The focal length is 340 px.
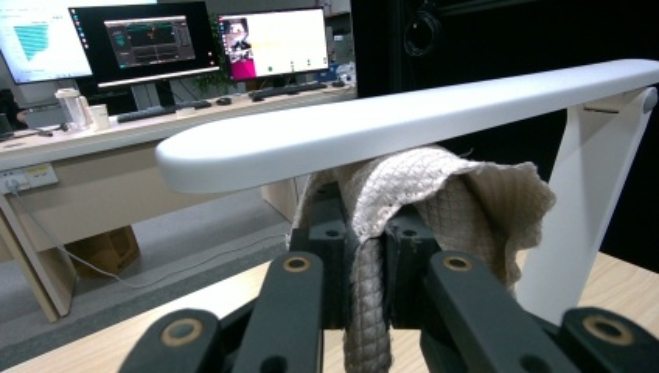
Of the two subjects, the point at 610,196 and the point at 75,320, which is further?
the point at 75,320

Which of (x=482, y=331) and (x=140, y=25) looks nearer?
(x=482, y=331)

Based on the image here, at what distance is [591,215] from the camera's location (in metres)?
0.210

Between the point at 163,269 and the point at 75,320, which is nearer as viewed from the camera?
the point at 75,320

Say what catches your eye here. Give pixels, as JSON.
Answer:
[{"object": "cloth", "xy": [435, 193]}]

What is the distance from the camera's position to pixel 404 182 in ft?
0.283

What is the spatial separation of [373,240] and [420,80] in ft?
5.106

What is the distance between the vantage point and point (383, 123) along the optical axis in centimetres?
9.6

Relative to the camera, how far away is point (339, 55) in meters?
5.163

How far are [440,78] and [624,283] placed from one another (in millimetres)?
1146

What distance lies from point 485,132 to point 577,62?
15.40 inches

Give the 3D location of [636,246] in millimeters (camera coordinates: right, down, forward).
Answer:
(978, 189, 1066)

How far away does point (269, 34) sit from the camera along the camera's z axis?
191.4 centimetres

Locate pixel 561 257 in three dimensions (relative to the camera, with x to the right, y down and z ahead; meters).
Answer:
(0.157, 0.048, 0.226)

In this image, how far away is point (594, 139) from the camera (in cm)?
20.1

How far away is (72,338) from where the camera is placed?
138.8 centimetres

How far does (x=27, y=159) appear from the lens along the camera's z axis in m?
1.237

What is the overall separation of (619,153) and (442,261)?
0.192 meters
